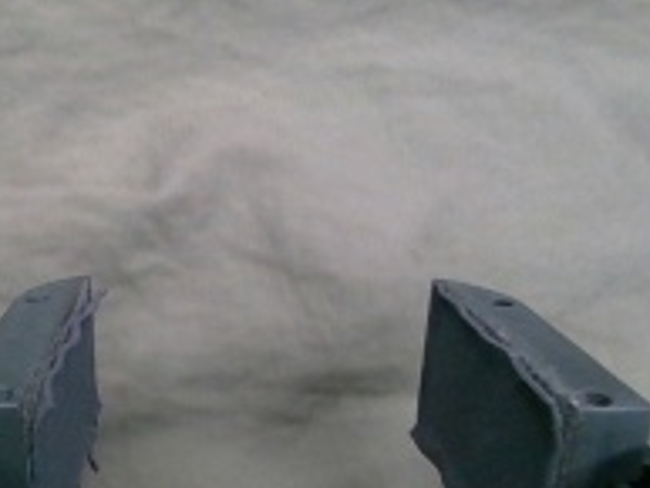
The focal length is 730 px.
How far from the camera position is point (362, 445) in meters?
0.153

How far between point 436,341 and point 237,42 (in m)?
0.110

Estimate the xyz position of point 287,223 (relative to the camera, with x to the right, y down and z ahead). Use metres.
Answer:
(-0.009, -0.004, 0.169)

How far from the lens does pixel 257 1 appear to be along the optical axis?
0.195 meters

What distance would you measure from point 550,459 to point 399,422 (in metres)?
0.081

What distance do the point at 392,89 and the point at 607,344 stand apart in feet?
0.263

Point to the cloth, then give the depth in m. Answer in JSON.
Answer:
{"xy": [261, 233], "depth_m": 0.167}

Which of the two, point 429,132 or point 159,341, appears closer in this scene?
point 159,341

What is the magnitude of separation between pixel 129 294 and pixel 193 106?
5.3cm

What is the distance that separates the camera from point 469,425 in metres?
0.097

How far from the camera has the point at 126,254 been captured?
15.7 centimetres

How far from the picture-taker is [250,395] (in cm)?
15.0

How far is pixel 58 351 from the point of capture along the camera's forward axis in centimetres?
8.3

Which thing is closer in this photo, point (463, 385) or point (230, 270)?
point (463, 385)

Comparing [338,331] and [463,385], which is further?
[338,331]

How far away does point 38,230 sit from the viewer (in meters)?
0.149

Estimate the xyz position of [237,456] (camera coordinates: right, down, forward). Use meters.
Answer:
(-0.017, 0.042, 0.142)

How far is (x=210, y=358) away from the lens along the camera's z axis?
149 mm
